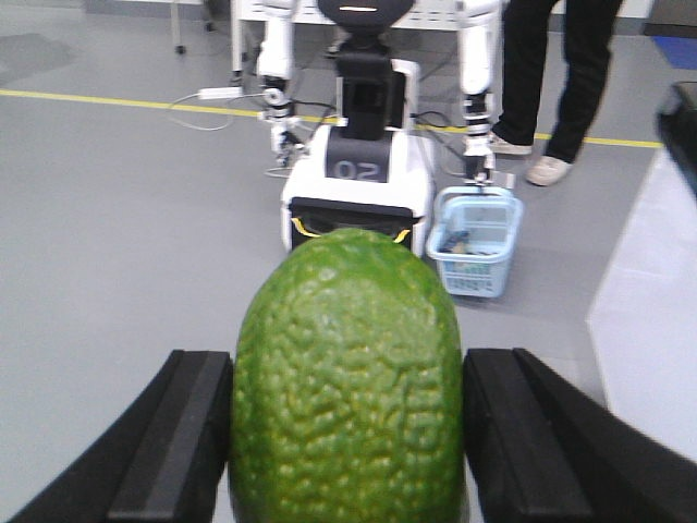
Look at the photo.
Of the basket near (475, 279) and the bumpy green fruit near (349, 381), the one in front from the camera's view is the bumpy green fruit.
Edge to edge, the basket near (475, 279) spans 258 mm.
